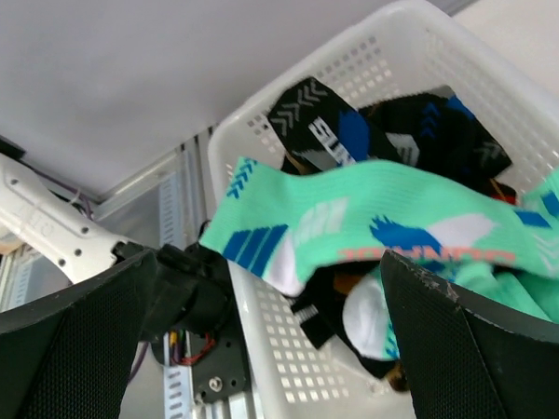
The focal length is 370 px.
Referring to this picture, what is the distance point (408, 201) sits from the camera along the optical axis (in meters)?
0.25

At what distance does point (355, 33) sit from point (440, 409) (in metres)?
0.36

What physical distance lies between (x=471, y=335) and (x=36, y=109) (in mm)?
618

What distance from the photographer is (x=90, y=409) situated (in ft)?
0.31

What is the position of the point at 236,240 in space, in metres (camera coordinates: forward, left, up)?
(0.303, 0.036, -0.026)

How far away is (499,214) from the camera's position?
0.23 metres

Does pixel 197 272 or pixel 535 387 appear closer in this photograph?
pixel 535 387

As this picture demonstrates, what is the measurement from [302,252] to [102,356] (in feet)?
0.60

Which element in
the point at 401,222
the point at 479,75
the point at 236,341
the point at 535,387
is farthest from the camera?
the point at 236,341

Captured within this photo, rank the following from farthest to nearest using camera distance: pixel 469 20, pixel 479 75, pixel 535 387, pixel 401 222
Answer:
pixel 469 20
pixel 479 75
pixel 401 222
pixel 535 387

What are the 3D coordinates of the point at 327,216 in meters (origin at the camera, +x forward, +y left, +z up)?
(0.268, -0.035, -0.005)

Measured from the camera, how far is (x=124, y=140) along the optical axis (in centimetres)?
59.6

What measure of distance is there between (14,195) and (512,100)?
1.439ft

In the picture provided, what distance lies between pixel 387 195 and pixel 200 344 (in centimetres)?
28.4

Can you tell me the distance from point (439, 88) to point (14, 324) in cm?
36.8

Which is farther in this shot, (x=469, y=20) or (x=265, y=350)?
(x=469, y=20)

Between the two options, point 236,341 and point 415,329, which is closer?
point 415,329

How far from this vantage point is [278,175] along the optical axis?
31.8cm

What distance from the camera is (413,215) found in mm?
238

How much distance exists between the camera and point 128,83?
0.52 metres

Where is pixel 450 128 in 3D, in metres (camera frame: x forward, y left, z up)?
(0.303, -0.143, 0.067)

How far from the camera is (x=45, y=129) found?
21.71 inches

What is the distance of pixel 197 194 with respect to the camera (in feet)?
1.78
